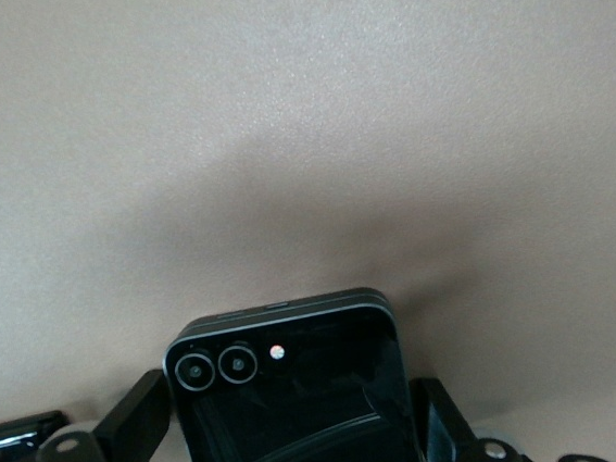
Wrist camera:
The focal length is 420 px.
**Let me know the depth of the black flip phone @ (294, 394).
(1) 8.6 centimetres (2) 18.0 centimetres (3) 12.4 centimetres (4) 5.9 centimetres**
(3)

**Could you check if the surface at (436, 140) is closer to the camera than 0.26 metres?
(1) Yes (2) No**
(1)

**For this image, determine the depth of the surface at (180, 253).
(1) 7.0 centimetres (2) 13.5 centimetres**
(2)

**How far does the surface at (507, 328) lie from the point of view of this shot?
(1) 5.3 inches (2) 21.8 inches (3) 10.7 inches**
(1)

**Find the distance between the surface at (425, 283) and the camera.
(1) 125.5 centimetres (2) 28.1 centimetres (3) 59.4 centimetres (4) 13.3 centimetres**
(4)

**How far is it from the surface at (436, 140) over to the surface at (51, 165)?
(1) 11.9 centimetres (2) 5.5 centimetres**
(1)

